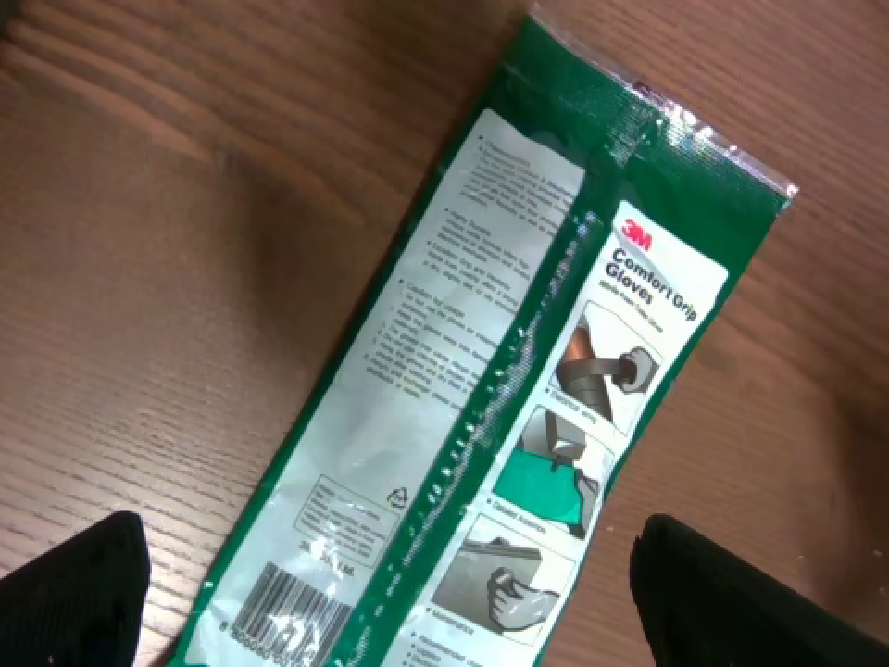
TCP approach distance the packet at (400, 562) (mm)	94
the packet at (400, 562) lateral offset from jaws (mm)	right 6
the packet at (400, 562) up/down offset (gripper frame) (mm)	down 104
